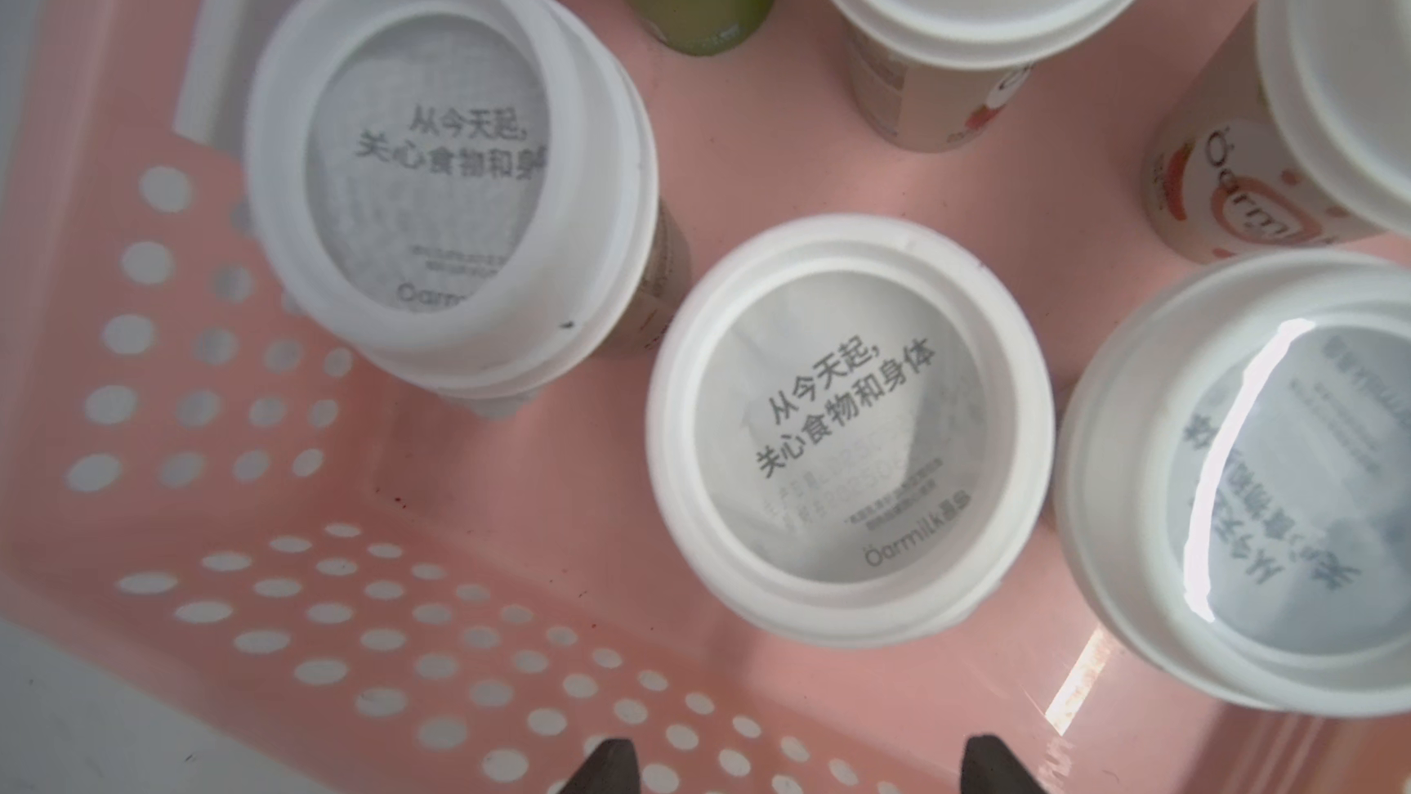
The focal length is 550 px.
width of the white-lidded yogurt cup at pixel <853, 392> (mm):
69
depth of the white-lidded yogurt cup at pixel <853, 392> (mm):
98
